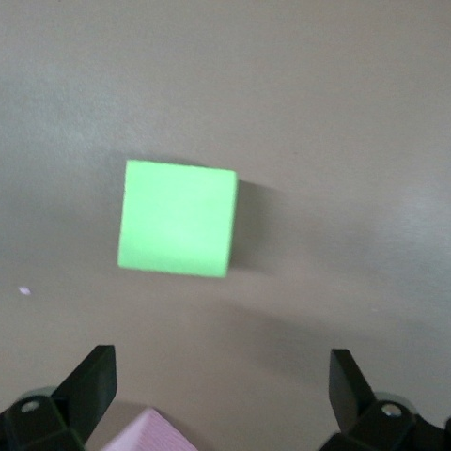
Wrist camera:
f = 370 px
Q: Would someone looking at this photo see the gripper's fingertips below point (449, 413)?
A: No.
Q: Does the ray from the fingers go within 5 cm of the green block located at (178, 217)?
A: no
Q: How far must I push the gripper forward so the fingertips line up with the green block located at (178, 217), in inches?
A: Still 1.6 in.
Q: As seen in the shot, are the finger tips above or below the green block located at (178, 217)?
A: The finger tips appear below the green block located at (178, 217) in the shot.
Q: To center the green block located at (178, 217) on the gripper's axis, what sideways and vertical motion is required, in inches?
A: It's 1.1 in to the left and 2.6 in up in the gripper's frame.
